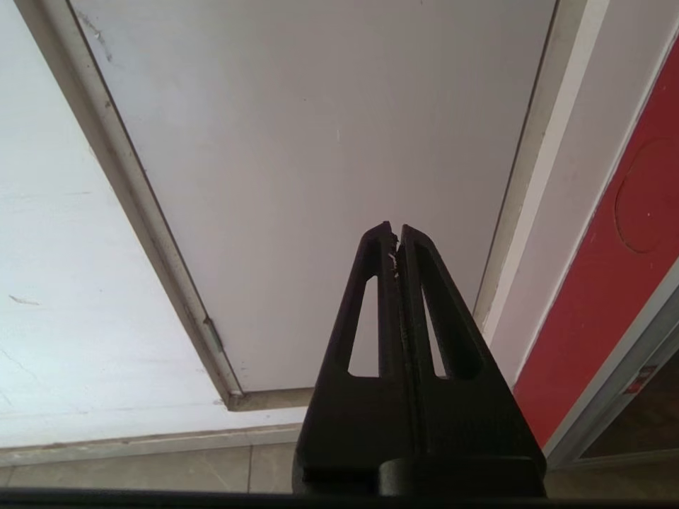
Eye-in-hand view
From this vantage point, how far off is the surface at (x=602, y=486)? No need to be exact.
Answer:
approximately 96 cm
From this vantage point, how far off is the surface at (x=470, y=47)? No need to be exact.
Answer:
approximately 52 cm
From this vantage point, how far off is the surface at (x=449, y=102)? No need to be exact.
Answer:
approximately 57 cm
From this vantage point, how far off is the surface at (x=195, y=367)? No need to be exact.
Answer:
approximately 98 cm
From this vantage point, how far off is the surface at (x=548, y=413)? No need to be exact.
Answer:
approximately 83 cm
